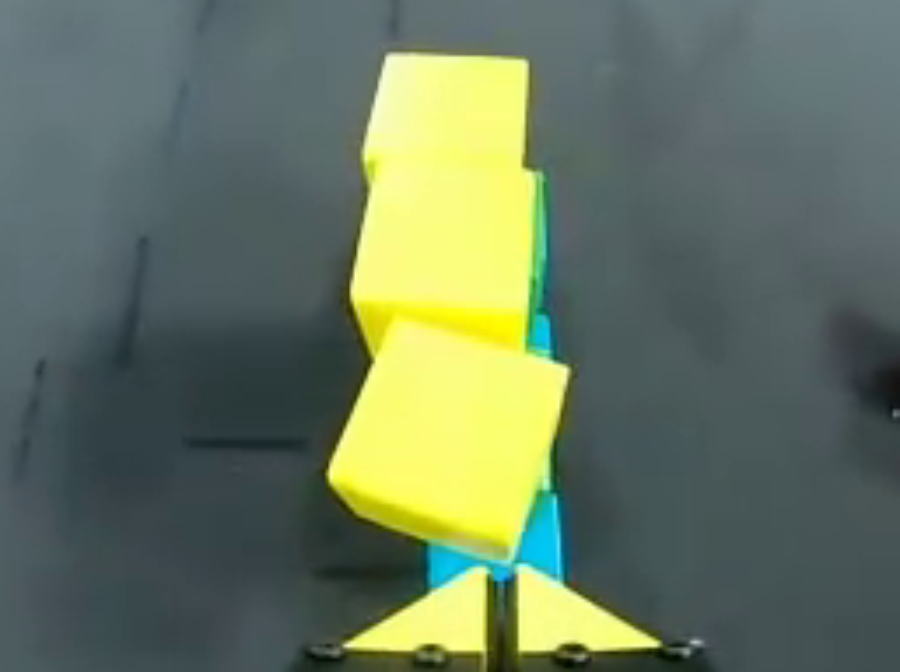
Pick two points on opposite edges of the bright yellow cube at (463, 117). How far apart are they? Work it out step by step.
Physical span ~ 3.1 cm
Endpoints: (372, 117), (527, 117)
Span in pixels = 527 - 372 = 155 px
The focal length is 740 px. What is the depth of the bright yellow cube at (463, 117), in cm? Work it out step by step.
Depth = focal length * physical span / span in pixels = 740 * 3.1 / 155 = 14.8 cm
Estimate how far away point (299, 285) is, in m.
0.227
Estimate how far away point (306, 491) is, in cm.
19.6
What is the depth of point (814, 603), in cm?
18.2
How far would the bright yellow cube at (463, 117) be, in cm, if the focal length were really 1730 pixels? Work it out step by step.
Depth = focal length * physical span / span in pixels = 1730 * 3.1 / 155 = 34.6 cm
